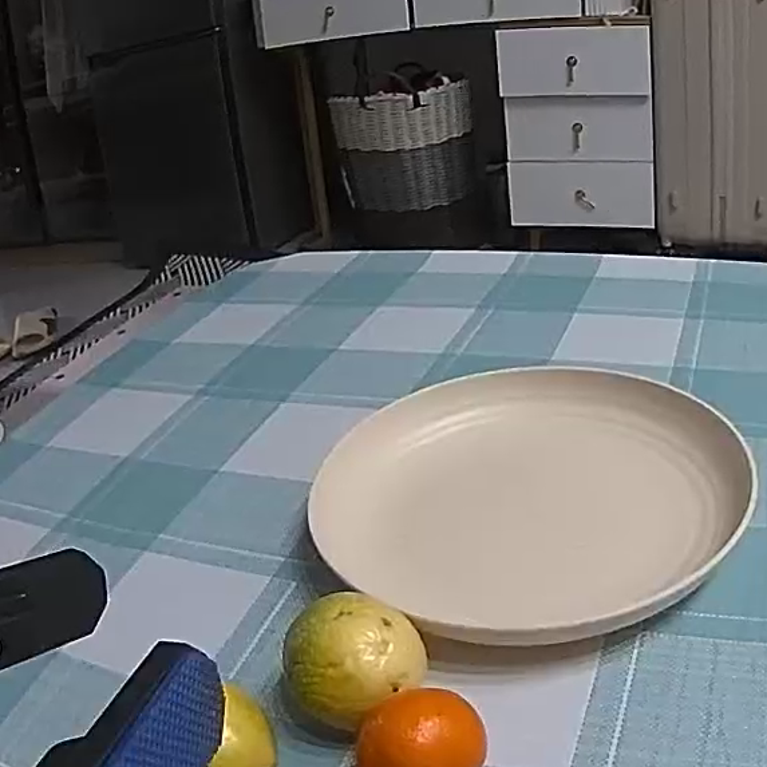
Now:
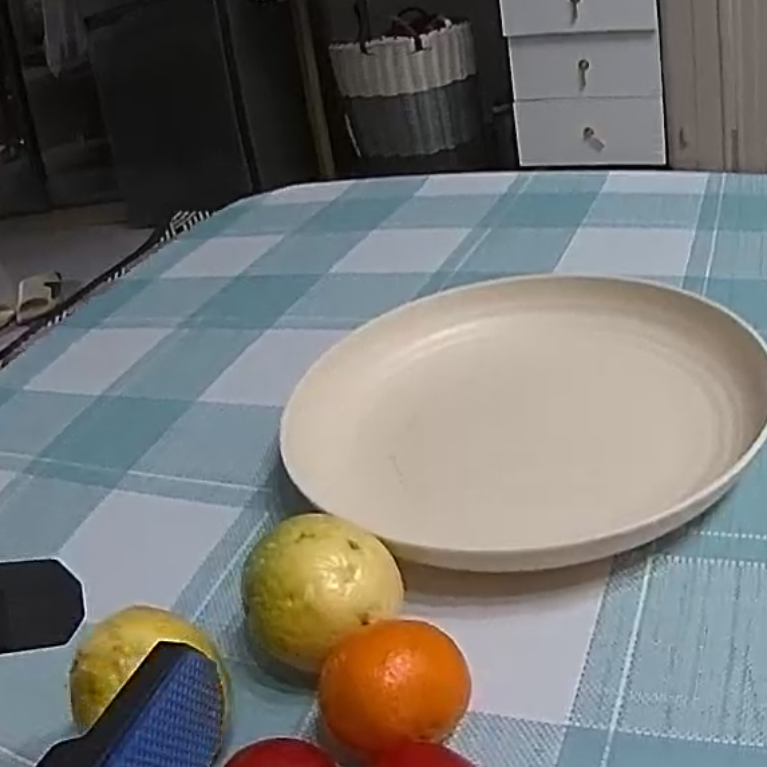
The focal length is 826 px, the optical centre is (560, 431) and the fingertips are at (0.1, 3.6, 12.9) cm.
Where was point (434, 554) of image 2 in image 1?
[452, 629]
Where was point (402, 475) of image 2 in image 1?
[418, 553]
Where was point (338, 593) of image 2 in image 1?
[373, 664]
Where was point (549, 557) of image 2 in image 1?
[551, 634]
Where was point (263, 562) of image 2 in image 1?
[305, 635]
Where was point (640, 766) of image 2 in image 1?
out of view
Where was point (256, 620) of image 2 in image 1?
[298, 685]
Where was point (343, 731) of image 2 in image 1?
out of view
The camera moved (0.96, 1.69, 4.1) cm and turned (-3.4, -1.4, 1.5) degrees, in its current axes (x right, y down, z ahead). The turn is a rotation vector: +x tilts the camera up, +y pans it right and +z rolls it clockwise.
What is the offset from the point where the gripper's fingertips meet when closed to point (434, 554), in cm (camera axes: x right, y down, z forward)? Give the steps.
In image 1: (452, 629)
Lens distortion: small
With the camera's turn undone = (452, 629) rotated by (3.4, 1.4, -1.5) degrees = (478, 580)
Parallax in x = 478 - 434 = 44 px
Pixels from centre = 478 - 560 = -82 px
Depth = (focal length * move right - pixels from centre * move ahead) / parallax = (826 * 0.96 - (-82) * 4.1) / 44 = (792.96 - (-336.2)) / 44 = 1129.16 / 44 = 25.7 cm
Right of the camera = (x - centre x) * depth / focal length = (434 - 560) * 25.7 / 826 = -3.9 cm
Down from the camera = (y - centre y) * depth / focal length = (554 - 431) * 25.7 / 826 = 3.8 cm
Offset = (right, down, depth) - fingertips = (-3.9, 3.8, 25.7) - (0.1, 3.6, 12.9) = (-4.0, 0.2, 12.8) cm
Between the fingers? no
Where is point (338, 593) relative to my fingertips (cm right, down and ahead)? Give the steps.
In image 1: (373, 664)
Lens distortion: small
With the camera's turn undone = (373, 664) rotated by (3.4, 1.4, -1.5) degrees = (402, 615)
Parallax in x = 402 - 338 = 64 px
Pixels from centre = 402 - 560 = -158 px
Depth = (focal length * move right - pixels from centre * move ahead) / parallax = (826 * 0.96 - (-158) * 4.1) / 64 = (792.96 - (-647.8)) / 64 = 1440.76 / 64 = 22.5 cm
Right of the camera ≈ -6.3 cm
Down from the camera ≈ 4.6 cm
Offset = (right, down, depth) - fingertips = (-6.3, 4.6, 22.5) - (0.1, 3.6, 12.9) = (-6.4, 1.0, 9.6) cm
Between the fingers? no
